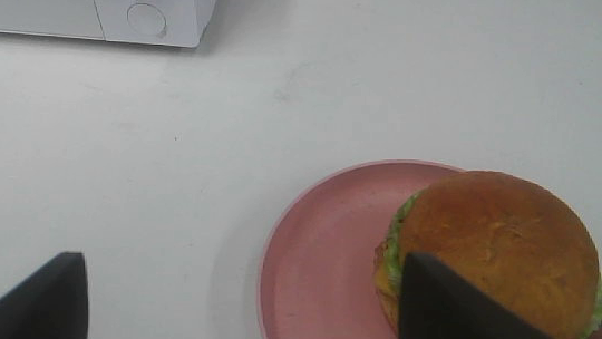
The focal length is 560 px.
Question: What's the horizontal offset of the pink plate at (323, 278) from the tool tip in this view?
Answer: Right: 59 mm.

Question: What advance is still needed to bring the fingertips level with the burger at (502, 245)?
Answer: Roughly 148 mm.

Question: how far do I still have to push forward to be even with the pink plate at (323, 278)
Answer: Roughly 224 mm.

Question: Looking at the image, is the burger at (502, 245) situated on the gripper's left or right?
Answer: Right.

